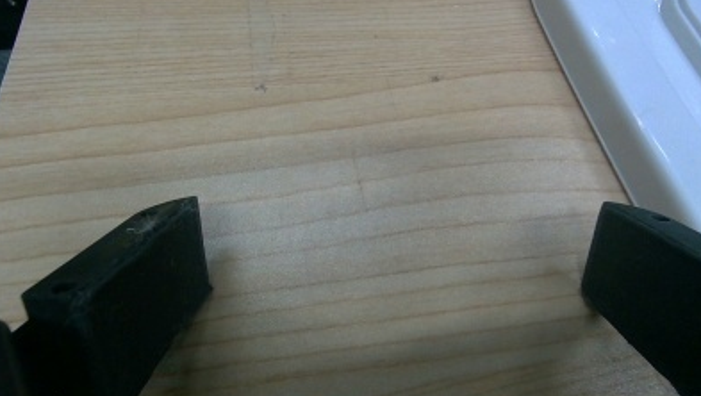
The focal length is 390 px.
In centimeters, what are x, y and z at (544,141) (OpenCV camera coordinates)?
(5.7, -1.7, 11.3)

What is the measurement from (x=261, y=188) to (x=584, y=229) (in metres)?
0.088

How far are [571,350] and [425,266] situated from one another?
39mm

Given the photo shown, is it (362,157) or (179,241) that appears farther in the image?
(362,157)

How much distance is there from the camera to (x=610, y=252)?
7.6cm

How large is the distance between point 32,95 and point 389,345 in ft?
0.432

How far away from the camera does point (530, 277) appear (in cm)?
9.6

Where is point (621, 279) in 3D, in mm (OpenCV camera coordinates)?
(53, 16, 74)

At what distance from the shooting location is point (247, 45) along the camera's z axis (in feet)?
0.428

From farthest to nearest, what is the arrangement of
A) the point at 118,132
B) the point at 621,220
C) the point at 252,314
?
1. the point at 118,132
2. the point at 252,314
3. the point at 621,220

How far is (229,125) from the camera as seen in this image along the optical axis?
0.384 ft

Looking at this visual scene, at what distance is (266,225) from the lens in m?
0.103

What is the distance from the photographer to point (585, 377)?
0.283 ft

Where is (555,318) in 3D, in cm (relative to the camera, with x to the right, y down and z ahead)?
(5.0, 2.9, 9.2)

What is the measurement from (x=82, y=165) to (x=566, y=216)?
13.6 cm

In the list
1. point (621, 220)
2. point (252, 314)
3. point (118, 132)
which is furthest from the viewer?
point (118, 132)

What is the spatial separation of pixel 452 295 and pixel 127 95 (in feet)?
0.373

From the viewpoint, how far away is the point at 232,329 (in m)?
0.092

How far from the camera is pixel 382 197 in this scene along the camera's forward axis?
10.6cm

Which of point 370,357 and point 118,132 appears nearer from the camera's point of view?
point 370,357

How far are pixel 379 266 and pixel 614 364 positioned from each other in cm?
5.9

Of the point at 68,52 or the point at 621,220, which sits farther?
the point at 68,52

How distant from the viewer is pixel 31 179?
4.34 inches
